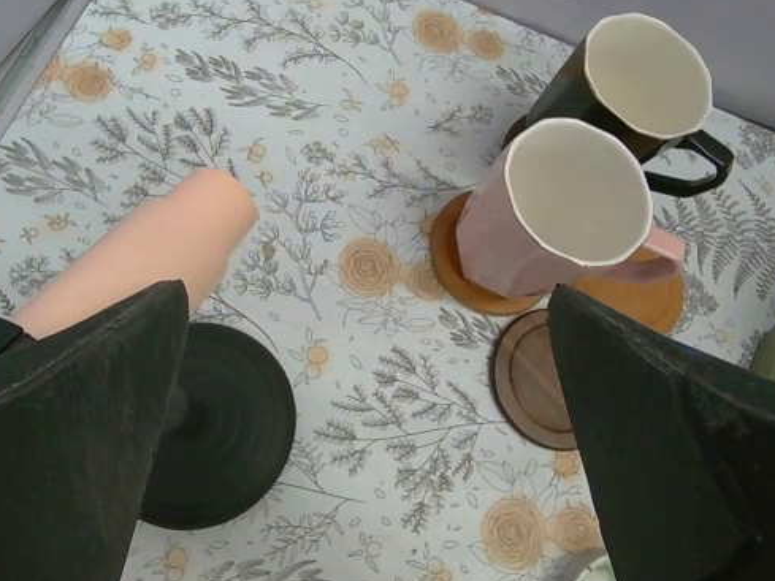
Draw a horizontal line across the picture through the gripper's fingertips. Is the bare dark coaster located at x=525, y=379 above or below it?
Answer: below
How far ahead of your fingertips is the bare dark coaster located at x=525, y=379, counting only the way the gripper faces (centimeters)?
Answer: 9.6 cm
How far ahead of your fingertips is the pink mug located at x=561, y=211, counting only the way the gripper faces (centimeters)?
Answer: 15.3 cm
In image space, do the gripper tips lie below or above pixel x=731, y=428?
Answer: above
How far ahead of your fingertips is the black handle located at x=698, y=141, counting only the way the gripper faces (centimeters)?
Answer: 18.8 cm
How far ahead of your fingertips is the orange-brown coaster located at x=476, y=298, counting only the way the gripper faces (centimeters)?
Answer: 14.3 cm
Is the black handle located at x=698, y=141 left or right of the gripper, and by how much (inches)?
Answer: 7.5 in right
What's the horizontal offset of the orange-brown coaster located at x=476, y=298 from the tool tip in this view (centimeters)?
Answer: 6.7 cm right
